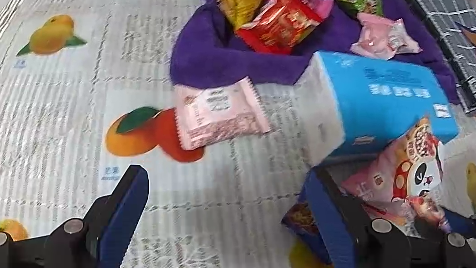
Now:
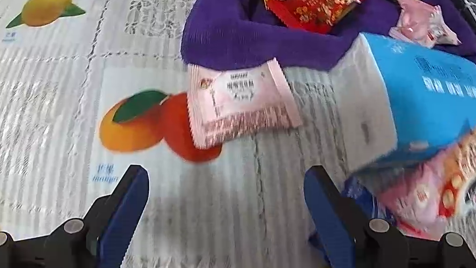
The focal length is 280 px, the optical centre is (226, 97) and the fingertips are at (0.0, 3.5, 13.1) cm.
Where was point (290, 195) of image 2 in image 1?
[262, 186]
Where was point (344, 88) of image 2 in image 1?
[305, 98]
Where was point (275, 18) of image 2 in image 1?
[245, 44]
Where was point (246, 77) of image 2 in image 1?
[222, 93]
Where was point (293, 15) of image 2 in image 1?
[260, 40]
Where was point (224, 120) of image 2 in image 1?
[205, 128]
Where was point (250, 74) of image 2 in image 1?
[225, 91]
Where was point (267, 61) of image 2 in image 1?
[240, 80]
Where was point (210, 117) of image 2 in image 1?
[193, 126]
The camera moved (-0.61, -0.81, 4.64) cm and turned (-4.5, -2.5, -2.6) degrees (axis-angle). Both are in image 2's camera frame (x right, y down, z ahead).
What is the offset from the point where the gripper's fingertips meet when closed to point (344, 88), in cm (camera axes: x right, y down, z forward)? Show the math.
Match in image 1: (305, 98)
Lens distortion: too large to triangulate
Depth ≈ 20.0 cm
Right of the camera ≈ 9.0 cm
Down from the camera ≈ -0.7 cm
From the fingertips = (right, down, depth) − fingertips = (9.0, -0.7, 20.0) − (0.0, 3.5, 13.1) = (9.0, -4.2, 6.9) cm
Between the fingers? no
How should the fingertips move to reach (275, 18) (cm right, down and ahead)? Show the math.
Match in image 1: (245, 44)
Lens distortion: too large to triangulate
Depth ≈ 23.8 cm
Right of the camera ≈ 4.3 cm
Down from the camera ≈ -7.0 cm
From the fingertips = (right, down, depth) − fingertips = (4.3, -7.0, 23.8) − (0.0, 3.5, 13.1) = (4.3, -10.5, 10.7) cm
Between the fingers? no
